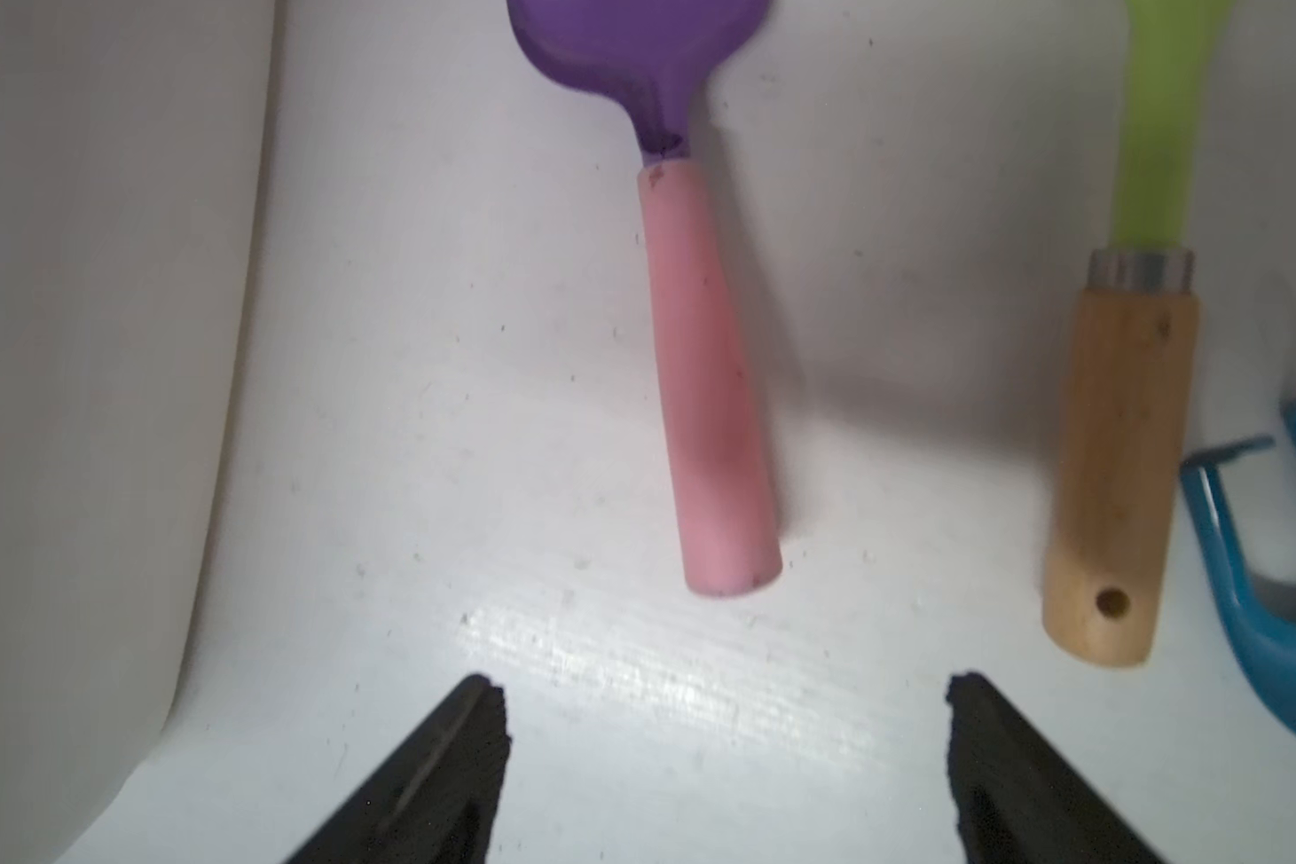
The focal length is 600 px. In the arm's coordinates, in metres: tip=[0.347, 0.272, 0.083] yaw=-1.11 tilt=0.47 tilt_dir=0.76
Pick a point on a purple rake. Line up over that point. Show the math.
Purple rake: pixel (708, 373)
Spot straight below the gripper: (746, 588)
Error right in the picture ≈ -0.010 m
Error up in the picture ≈ 0.048 m
Picture right, in the arm's axes = (cos(yaw), sin(yaw)) = (cos(-1.11), sin(-1.11)) = (0.445, -0.896)
Picture up, in the arm's axes = (-sin(yaw), cos(yaw)) = (0.896, 0.445)
Move = error right × picture right + error up × picture up = -0.010 × (0.445, -0.896) + 0.048 × (0.896, 0.445) = (0.039, 0.030) m
New position = tip + move = (0.347, 0.272) + (0.039, 0.030) = (0.386, 0.302) m
Length of the move = √(0.039² + 0.030²) = 0.049 m
Already lined up (within 0.02 m)? 0.049 ≥ 0.02, so no
